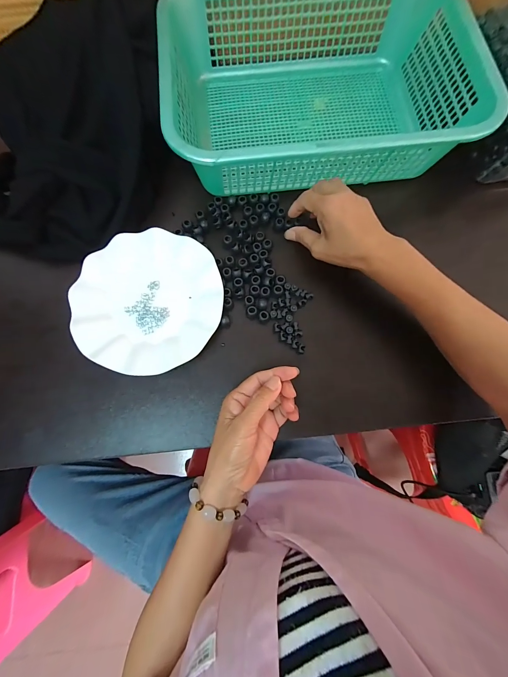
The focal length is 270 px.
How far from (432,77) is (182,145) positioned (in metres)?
0.37

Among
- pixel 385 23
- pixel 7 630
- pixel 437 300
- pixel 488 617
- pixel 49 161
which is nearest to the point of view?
pixel 488 617

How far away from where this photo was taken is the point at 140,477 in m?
0.51

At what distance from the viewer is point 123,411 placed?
1.055 feet

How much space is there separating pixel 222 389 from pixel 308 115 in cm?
44.0

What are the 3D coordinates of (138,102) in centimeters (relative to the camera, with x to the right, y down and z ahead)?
(-14.3, -29.1, 31.2)

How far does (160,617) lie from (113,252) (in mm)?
403

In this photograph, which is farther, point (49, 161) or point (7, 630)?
point (7, 630)

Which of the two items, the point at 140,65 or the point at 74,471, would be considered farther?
the point at 74,471

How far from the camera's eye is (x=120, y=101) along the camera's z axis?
1.013 feet

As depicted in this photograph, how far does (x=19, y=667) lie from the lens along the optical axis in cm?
80.8

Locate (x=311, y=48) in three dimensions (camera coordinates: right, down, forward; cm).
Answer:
(9.0, -45.9, 41.1)

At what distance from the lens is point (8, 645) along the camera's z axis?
627 mm

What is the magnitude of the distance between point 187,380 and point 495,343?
323mm

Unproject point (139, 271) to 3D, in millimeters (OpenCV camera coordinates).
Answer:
(-153, -89, 343)

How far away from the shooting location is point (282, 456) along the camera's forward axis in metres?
0.44

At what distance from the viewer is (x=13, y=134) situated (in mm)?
303

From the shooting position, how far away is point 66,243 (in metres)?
0.34

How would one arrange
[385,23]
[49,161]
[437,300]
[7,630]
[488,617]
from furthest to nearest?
[7,630]
[385,23]
[49,161]
[437,300]
[488,617]

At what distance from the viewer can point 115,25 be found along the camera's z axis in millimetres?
292

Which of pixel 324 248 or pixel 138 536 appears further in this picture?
pixel 138 536

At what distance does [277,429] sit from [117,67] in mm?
470

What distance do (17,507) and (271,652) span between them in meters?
0.77
